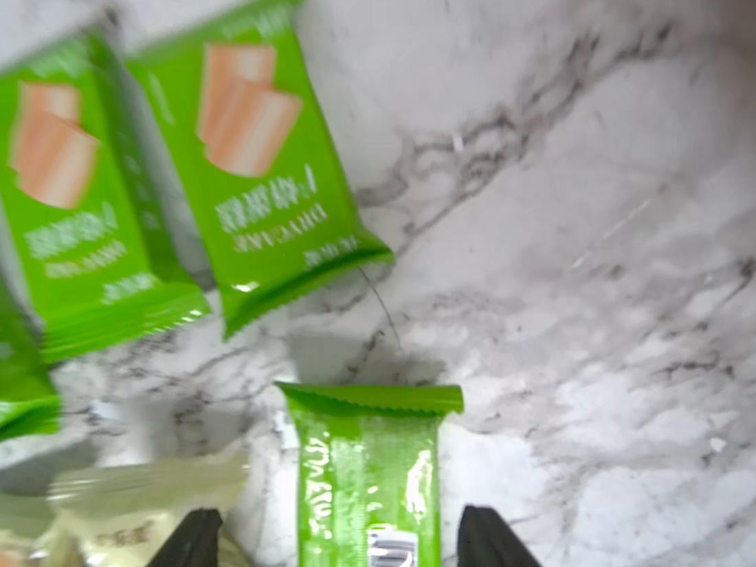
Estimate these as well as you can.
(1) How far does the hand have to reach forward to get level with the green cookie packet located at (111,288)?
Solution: About 5.4cm.
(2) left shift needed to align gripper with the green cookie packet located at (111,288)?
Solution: Yes.
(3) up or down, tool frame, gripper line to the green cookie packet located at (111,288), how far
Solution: Up: 2.6cm.
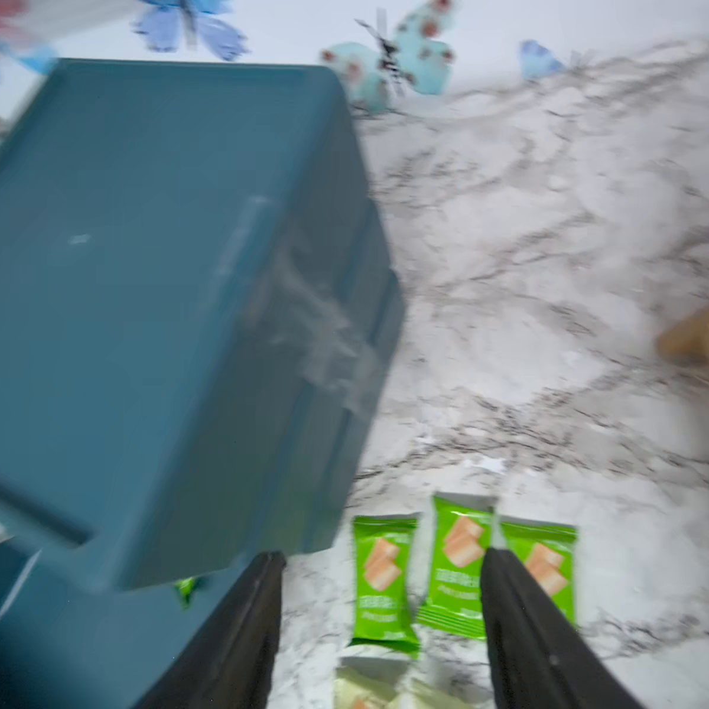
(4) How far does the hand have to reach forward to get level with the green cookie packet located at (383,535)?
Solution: About 15.0cm.
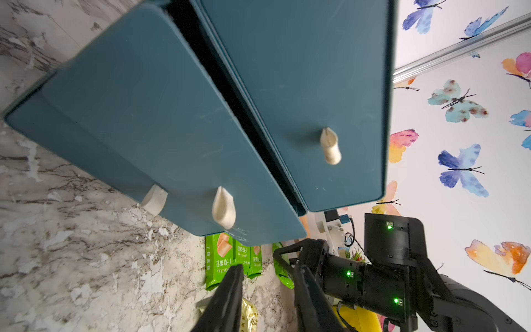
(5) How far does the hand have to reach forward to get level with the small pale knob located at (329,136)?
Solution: About 4.4cm.
